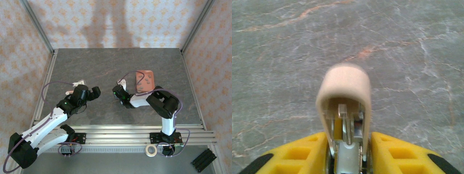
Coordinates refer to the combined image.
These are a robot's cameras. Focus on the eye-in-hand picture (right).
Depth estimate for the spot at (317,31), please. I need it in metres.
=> 0.178 metres
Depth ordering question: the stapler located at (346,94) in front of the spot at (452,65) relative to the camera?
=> yes
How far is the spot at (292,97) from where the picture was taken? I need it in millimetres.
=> 137 millimetres
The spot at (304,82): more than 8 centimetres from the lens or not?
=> yes
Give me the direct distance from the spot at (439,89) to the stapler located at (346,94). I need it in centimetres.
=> 10.5 centimetres
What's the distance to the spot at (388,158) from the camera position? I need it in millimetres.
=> 61 millimetres
